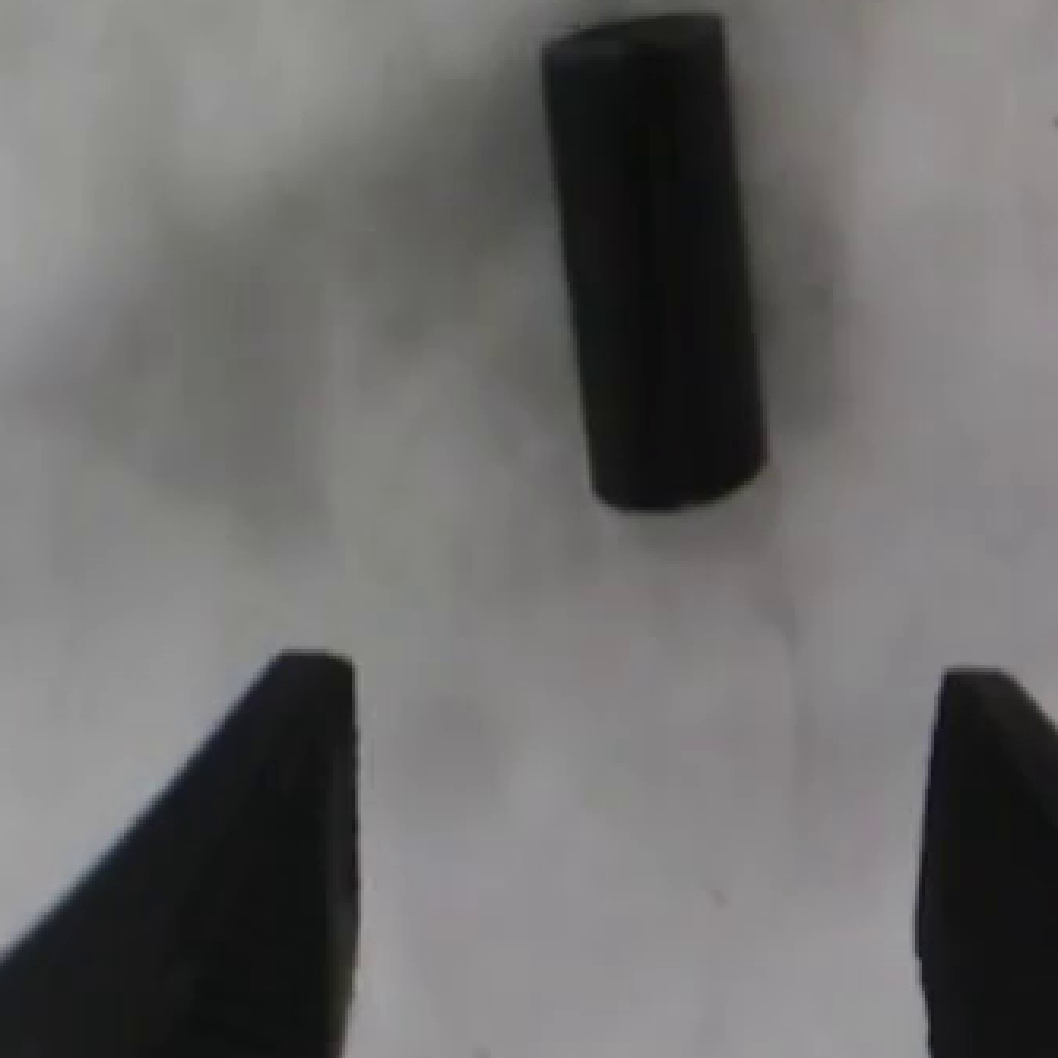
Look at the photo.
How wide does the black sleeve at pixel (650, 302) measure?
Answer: 0.015 m
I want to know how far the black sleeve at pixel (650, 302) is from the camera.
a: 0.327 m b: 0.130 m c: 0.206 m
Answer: b
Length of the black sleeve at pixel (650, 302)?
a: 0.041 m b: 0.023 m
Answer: a
